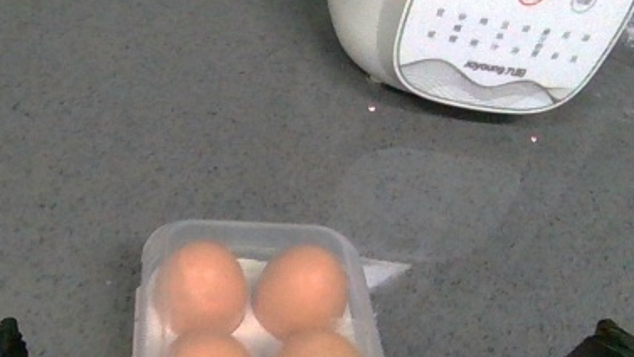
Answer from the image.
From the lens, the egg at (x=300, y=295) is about 29 cm away.
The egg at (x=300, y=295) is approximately 4 cm in width.
